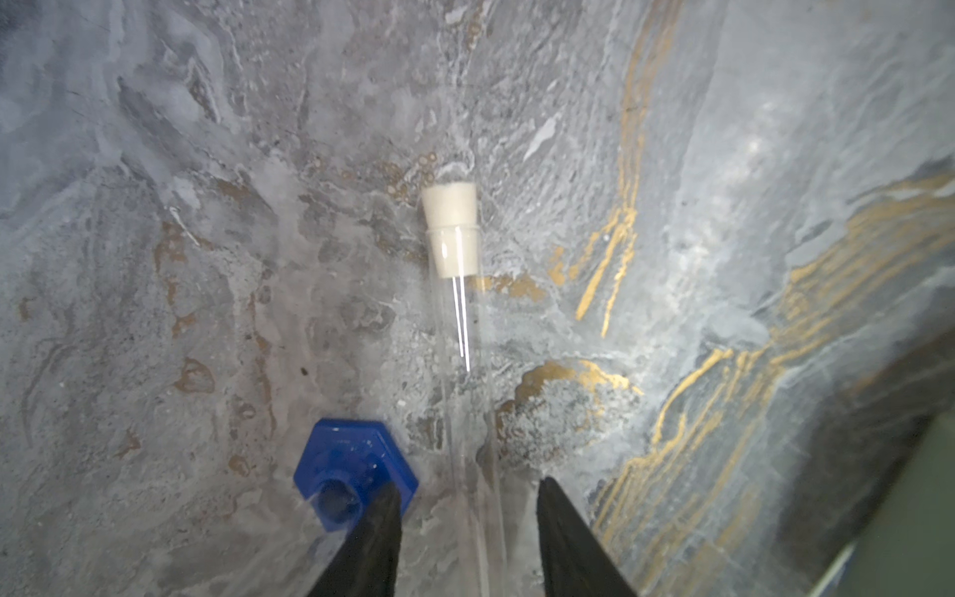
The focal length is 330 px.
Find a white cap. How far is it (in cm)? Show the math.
Pixel: (449, 202)
Opposite edges: (428, 232), (477, 227)
Size in pixels = sqrt((477 - 428)**2 + (232 - 227)**2) = 49 px
True size ~ 1.4 cm
Depth = focal length * true size / size in pixels = 330 * 1.4 / 49 = 9.4 cm
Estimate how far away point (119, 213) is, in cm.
11.5
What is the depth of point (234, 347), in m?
0.116
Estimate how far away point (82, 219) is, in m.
0.118
